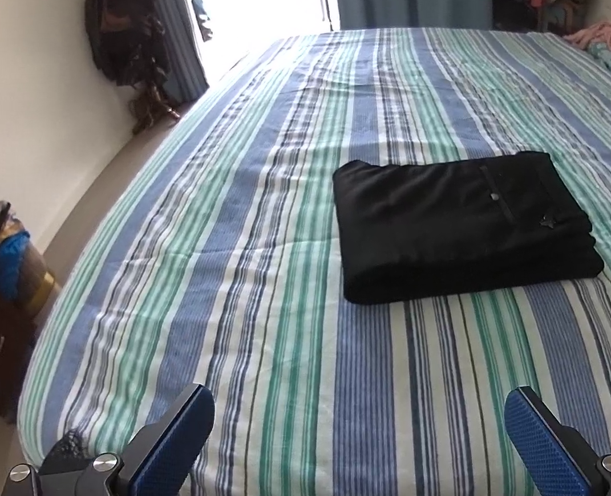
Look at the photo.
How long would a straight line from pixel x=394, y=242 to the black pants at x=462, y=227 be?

0.080m

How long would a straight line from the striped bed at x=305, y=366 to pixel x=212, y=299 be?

0.158m

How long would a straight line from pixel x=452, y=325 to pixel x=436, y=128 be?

0.459m

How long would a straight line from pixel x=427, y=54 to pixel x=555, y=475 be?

1.278m

